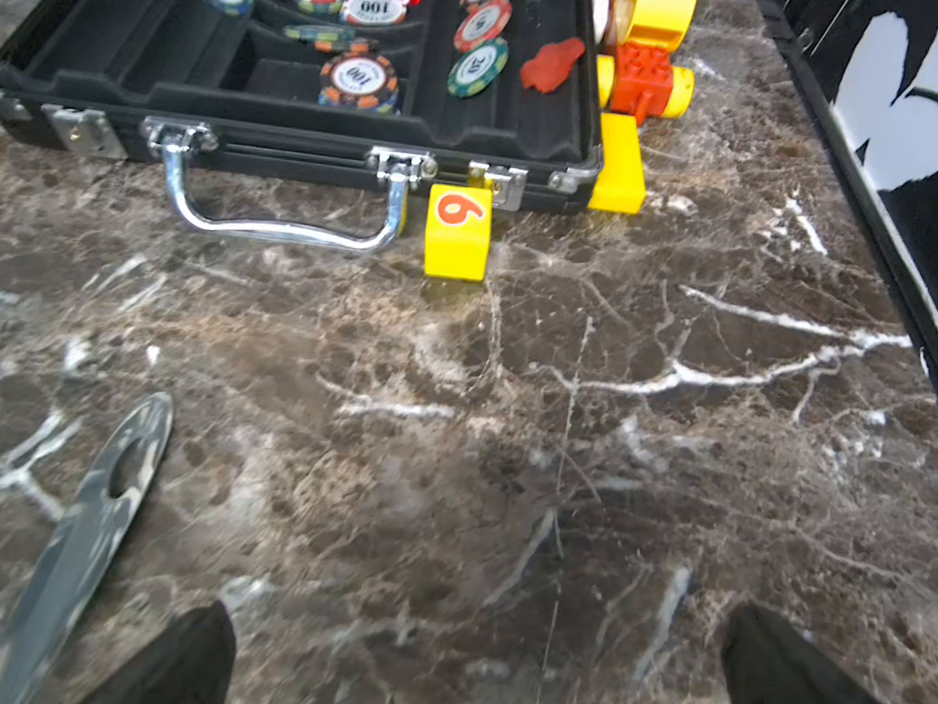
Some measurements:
How much more forward travel do the fingers need to be level with the yellow number cube in mm? -> 147 mm
How far up or down in the gripper frame must the TCP shift to be aligned with the yellow number cube in mm? -> Up by 30 mm
Looking at the image, how far left or right of the fingertips is the yellow number cube in mm? -> Left by 8 mm
